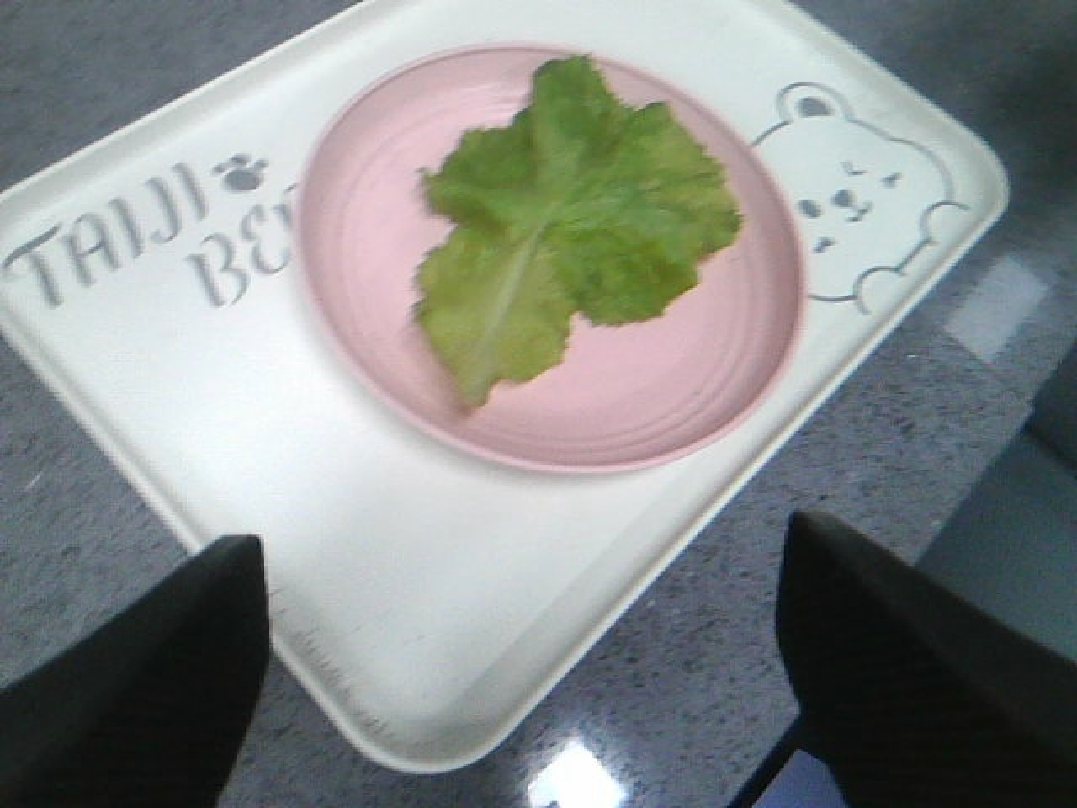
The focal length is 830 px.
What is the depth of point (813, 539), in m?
0.108
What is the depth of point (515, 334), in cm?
30.1
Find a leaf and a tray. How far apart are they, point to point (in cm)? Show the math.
Leaf: at (589, 206), depth ≈ 32.7 cm
Tray: at (443, 579), depth ≈ 28.2 cm
Offset in the image plane ≈ 14.5 cm
Depth offset = 32.7 − 28.2 = 4.5 cm
Total distance = √(offset in the image plane² + depth offset²) = √(14.5² + 4.5²) = 15.2 cm
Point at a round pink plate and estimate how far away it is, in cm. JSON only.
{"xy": [648, 391], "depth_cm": 32.4}
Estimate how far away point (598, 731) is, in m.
0.272
